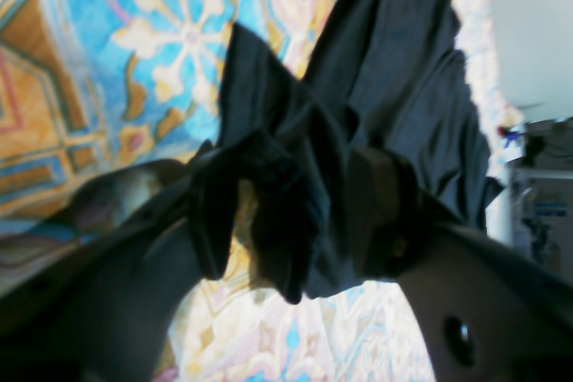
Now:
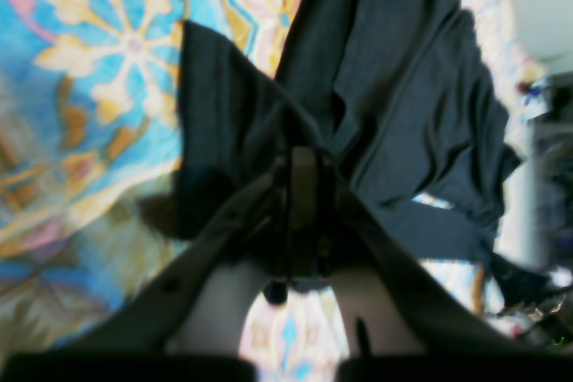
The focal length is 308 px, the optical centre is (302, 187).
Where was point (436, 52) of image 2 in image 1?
[434, 85]
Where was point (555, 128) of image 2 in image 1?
[529, 173]
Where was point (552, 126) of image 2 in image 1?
[526, 171]
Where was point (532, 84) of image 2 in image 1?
[510, 128]
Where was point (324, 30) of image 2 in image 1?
[344, 51]
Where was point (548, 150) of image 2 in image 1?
[522, 193]
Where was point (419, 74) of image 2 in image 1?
[419, 103]
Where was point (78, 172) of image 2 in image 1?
[130, 145]
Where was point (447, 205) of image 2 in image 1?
hidden
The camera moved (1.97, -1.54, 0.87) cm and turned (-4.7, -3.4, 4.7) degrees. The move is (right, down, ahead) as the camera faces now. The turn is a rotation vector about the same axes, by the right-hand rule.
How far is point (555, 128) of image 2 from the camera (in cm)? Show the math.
Match in image 1: (529, 173)
Lens distortion: small
Without the rotation = (529, 173) rotated by (4.7, 3.4, -4.7) degrees = (558, 126)
Parallax in x = 558 - 555 = 3 px, too small to triangulate
Depth ~ 145.8 cm
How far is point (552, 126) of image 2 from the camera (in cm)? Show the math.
Match in image 1: (526, 171)
Lens distortion: small
Without the rotation = (526, 171) rotated by (4.7, 3.4, -4.7) degrees = (555, 124)
Parallax in x = 555 - 552 = 3 px, too small to triangulate
Depth ~ 143.8 cm
